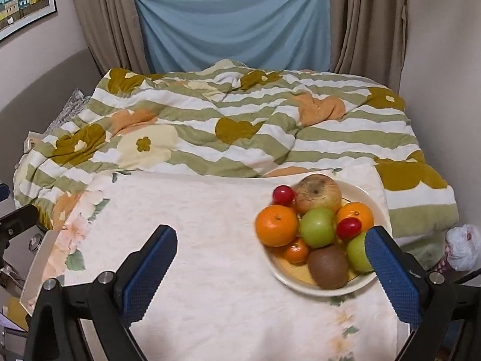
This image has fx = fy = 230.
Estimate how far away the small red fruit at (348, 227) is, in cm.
28.8
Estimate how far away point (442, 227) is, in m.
0.453
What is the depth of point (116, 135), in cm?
87.8
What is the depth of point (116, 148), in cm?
79.9
